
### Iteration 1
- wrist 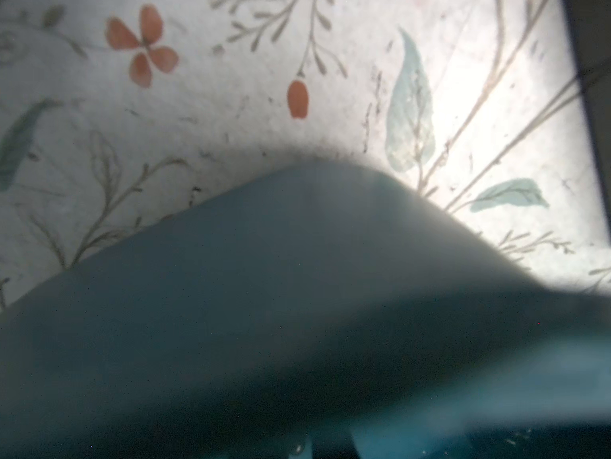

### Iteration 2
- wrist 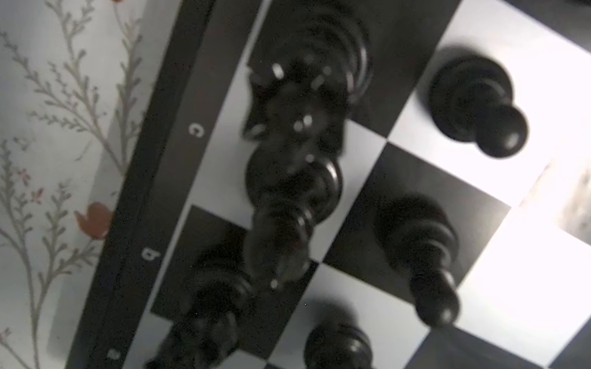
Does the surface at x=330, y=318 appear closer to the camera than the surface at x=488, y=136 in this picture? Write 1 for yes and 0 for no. 0
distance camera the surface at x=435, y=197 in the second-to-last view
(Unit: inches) around 3.3 inches
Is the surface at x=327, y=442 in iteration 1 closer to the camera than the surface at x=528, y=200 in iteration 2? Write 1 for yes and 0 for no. 1
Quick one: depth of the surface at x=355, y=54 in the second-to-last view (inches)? around 2.5 inches
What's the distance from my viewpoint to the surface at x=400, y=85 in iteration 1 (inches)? around 2.7 inches
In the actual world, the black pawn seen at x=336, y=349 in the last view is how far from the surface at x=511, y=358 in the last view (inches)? around 1.8 inches
